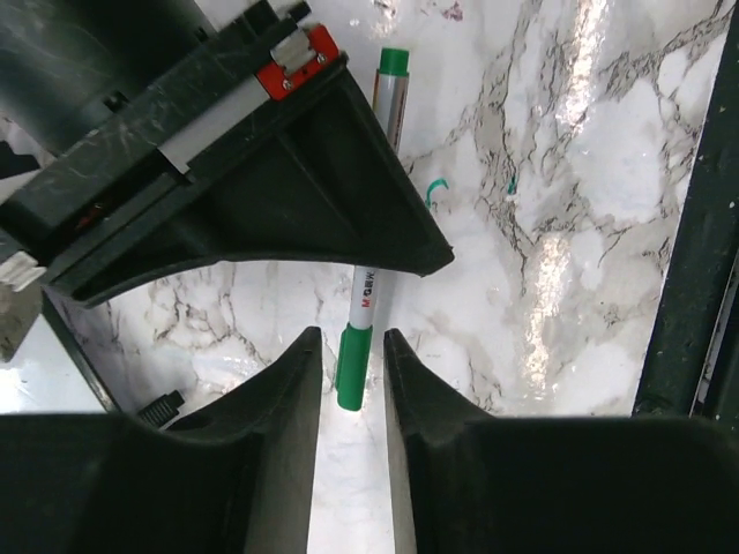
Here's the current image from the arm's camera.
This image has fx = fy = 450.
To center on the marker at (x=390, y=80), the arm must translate right.
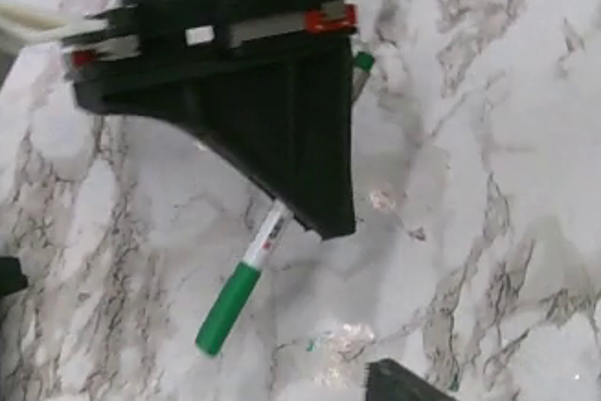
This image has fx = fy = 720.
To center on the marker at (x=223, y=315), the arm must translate right.
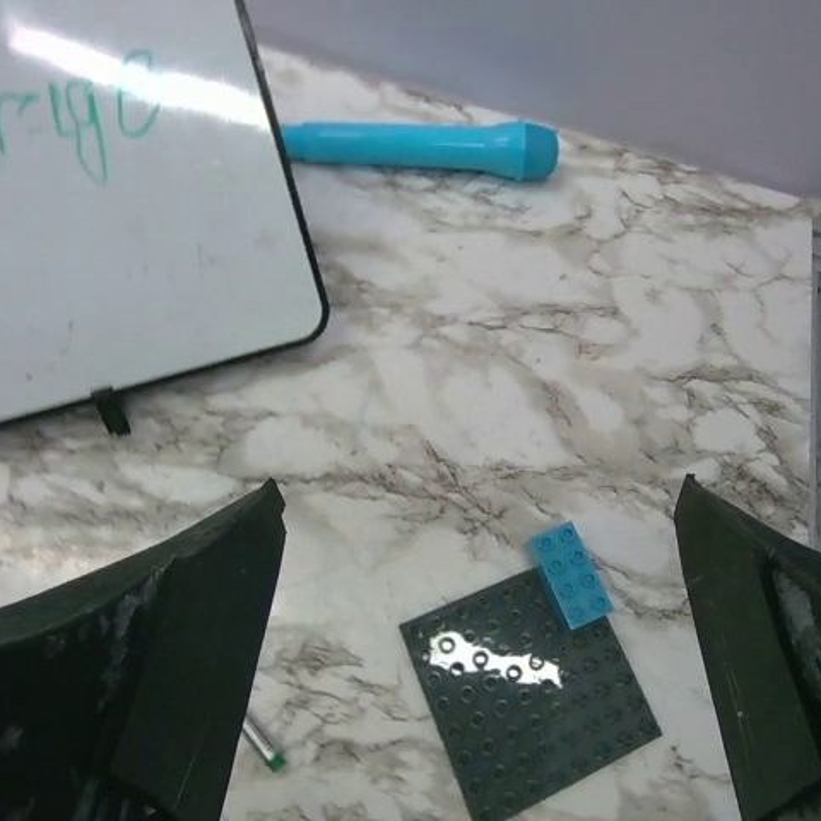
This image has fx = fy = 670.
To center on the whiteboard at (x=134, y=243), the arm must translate left.
